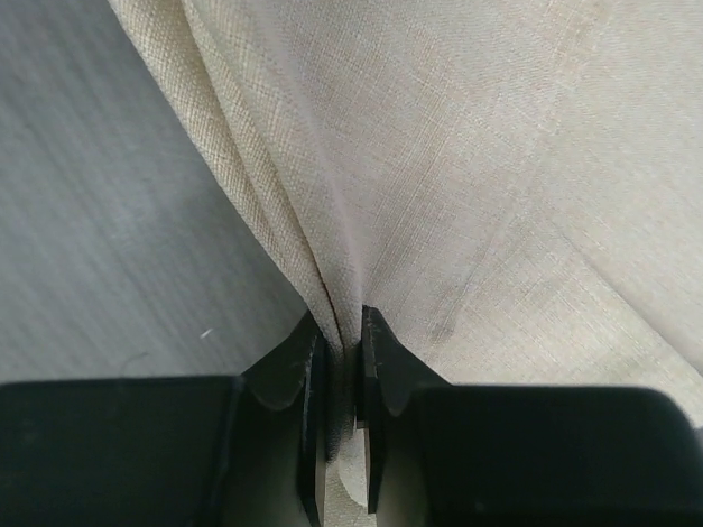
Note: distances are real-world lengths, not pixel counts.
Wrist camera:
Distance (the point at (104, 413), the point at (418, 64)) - 14.4 centimetres
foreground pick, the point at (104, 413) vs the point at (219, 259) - The point at (104, 413)
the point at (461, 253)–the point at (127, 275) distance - 11.7 centimetres
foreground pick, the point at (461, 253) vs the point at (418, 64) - The point at (418, 64)
